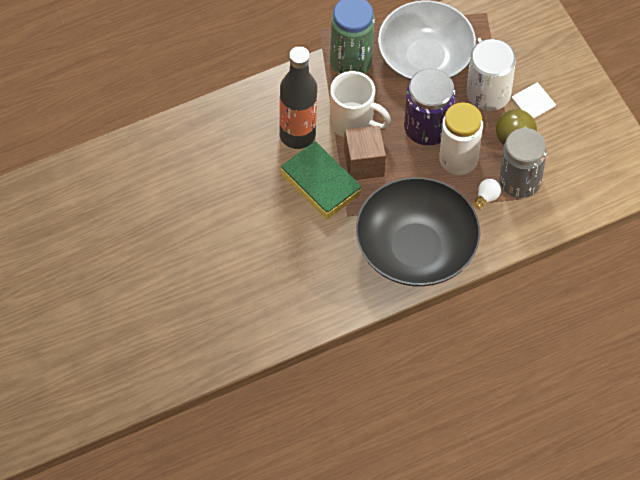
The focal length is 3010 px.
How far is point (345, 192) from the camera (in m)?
4.83
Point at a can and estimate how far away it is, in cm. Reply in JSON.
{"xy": [490, 74], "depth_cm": 485.5}
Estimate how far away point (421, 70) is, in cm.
484.1
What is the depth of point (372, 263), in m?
4.76
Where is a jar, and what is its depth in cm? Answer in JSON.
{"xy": [461, 138], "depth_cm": 478.9}
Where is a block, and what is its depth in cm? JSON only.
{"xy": [364, 152], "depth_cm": 482.7}
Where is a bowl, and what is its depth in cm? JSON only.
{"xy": [417, 231], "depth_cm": 482.5}
